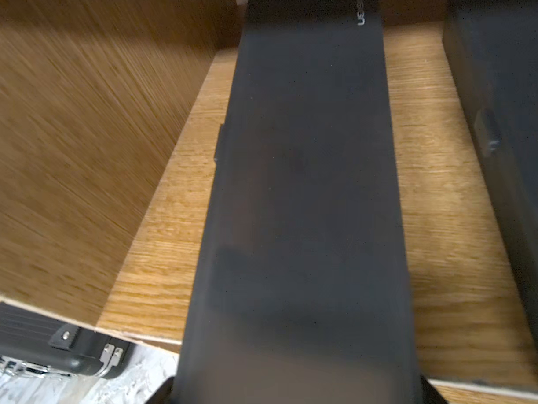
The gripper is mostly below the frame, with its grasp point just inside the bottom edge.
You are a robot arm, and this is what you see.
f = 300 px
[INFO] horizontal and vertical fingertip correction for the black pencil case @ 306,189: 0 in right, 2 in up
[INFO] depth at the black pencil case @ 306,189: 4 in
